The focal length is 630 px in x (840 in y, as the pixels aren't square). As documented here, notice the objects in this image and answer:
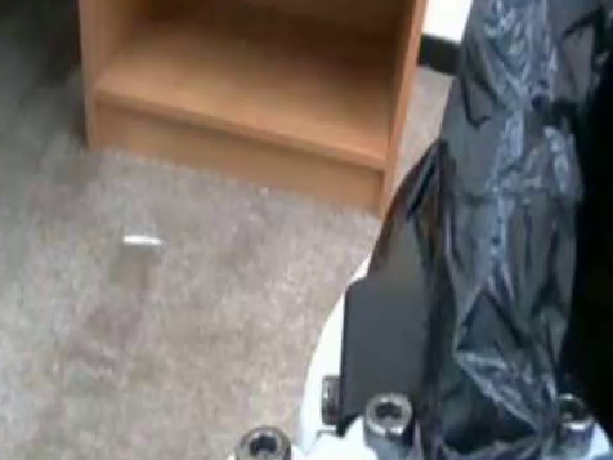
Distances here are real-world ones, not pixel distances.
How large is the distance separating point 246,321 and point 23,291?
22.2cm

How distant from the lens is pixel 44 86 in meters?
0.908

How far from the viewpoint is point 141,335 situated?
2.137ft

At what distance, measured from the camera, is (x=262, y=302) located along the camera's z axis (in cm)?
70.5

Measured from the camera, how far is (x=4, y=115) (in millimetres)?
855

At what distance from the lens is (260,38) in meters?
0.952

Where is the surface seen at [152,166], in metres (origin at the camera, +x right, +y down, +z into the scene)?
(-0.192, -0.059, 0.830)

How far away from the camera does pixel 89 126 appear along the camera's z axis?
2.705 ft

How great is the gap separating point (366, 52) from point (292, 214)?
0.903ft

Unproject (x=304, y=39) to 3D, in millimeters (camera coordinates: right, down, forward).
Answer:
(0, -215, 968)

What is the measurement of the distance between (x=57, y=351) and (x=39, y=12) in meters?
0.565

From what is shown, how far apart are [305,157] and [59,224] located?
11.44 inches

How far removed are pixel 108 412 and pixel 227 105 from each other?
1.124ft

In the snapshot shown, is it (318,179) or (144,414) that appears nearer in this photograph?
(144,414)

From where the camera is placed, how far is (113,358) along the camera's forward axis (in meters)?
0.627

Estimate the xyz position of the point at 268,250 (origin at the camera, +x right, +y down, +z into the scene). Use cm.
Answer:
(-4.3, 1.9, 75.9)

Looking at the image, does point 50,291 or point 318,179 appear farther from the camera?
point 318,179

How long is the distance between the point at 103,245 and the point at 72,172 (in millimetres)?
116

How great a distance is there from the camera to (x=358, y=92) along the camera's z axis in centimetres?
88.5

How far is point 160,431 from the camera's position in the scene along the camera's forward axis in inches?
22.90
